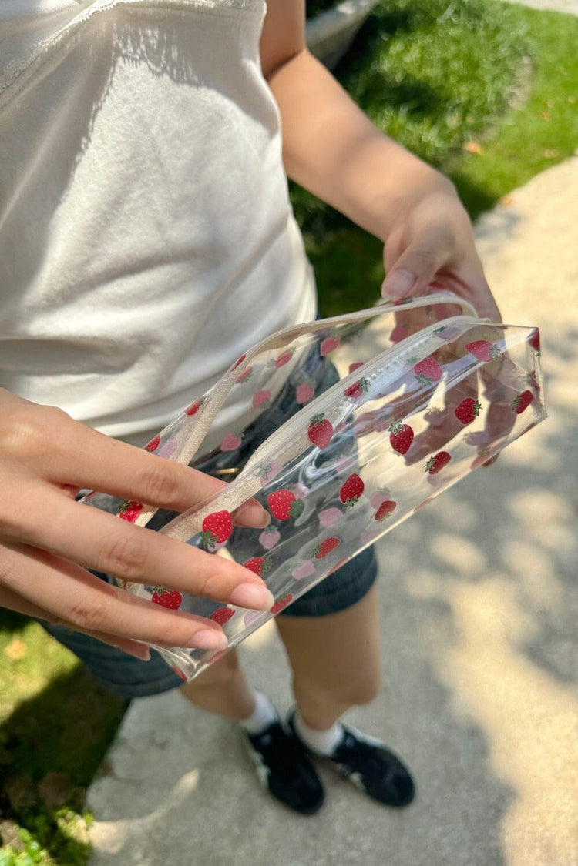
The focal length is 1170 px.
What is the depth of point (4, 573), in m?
0.804
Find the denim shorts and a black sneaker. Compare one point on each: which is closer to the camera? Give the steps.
Denim shorts: pixel (306, 605), depth ≈ 114.1 cm
Black sneaker: pixel (367, 767), depth ≈ 149.2 cm
Depths: 114.1 < 149.2
Closer: denim shorts
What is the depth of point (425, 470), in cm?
98.4
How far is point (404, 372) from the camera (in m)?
0.927
